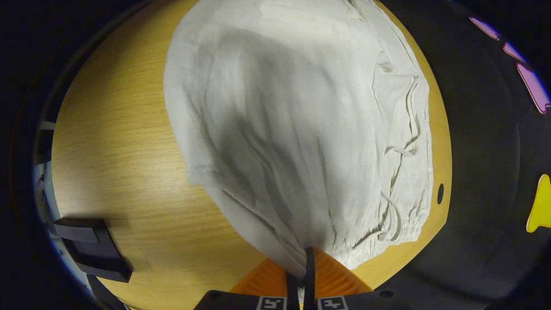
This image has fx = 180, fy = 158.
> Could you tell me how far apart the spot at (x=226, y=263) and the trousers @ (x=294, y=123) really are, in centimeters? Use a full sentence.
Measured in 3D, the distance from the spot at (x=226, y=263) to the trousers @ (x=294, y=123) is 13cm.
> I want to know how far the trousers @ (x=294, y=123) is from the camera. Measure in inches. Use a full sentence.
The trousers @ (x=294, y=123) sits 5in from the camera.
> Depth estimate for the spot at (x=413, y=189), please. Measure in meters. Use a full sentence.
The distance between the lens and the spot at (x=413, y=189) is 0.20m.
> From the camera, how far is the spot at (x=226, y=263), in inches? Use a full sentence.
In camera coordinates, the spot at (x=226, y=263) has a depth of 4in.
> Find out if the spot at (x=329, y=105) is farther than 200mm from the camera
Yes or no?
No
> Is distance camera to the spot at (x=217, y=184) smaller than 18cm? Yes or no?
Yes
